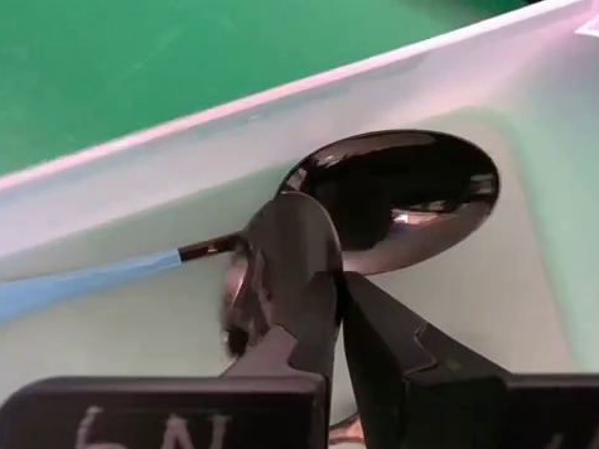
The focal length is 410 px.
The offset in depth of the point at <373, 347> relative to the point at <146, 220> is -5.6 centimeters.
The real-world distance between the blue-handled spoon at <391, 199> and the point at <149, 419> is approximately 8.8 centimeters.
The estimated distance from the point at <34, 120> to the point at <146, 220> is 4.9 centimeters.
